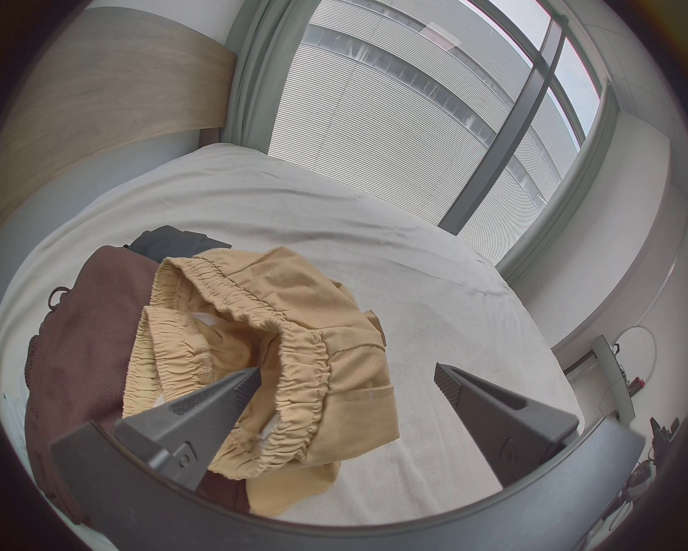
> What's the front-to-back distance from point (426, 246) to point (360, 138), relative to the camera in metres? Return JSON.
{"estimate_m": 0.202}
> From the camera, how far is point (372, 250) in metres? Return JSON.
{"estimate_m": 0.488}
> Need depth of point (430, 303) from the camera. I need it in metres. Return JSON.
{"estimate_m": 0.425}
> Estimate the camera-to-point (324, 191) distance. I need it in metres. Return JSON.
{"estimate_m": 0.685}
